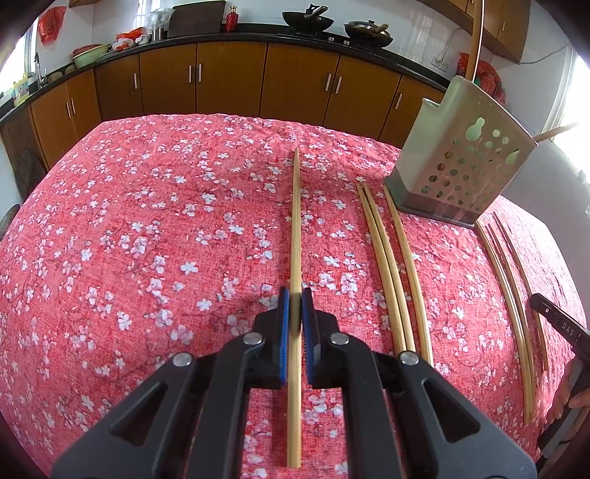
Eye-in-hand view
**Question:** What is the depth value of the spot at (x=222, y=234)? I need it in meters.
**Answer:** Roughly 0.152 meters

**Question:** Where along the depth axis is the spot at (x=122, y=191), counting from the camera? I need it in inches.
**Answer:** Roughly 6.3 inches

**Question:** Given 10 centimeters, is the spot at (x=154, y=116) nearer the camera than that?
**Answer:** No

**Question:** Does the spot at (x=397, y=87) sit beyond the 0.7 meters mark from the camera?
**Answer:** Yes

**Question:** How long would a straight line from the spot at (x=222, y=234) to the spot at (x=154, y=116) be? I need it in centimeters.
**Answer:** Roughly 26.7 centimeters

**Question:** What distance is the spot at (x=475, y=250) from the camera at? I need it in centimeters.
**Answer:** Roughly 19.8 centimeters

